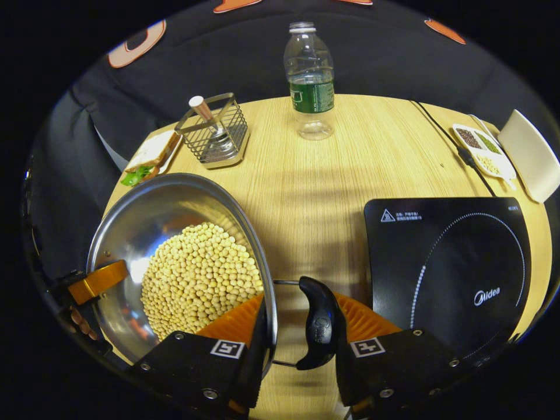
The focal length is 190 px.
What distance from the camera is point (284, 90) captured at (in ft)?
1.321

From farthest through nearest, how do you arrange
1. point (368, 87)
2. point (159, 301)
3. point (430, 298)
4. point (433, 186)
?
point (368, 87) → point (433, 186) → point (159, 301) → point (430, 298)

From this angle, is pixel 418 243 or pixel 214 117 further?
pixel 214 117

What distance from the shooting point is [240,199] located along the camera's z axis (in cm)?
24.9

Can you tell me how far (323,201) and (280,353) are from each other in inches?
8.13

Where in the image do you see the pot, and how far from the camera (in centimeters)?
[154,216], 19.8 centimeters

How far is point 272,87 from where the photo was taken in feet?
1.299

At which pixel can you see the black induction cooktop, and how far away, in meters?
[446, 262], 0.111 meters

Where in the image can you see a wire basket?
(215, 133)

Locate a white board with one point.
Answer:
(530, 154)

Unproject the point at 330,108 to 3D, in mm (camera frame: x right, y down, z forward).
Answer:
(67, -163, 221)

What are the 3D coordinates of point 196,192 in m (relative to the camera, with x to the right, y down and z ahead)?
(-0.082, -0.019, 0.171)

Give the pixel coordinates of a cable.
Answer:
(466, 157)

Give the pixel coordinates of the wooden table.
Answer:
(329,175)

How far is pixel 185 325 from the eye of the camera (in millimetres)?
145

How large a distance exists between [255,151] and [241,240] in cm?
18.2

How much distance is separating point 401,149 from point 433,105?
29.3 centimetres

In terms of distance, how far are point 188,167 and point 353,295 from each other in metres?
0.334

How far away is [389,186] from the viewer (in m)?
0.214

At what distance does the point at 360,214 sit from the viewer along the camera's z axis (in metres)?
0.203

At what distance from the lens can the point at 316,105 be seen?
8.27 inches

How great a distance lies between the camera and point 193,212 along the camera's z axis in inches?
7.77
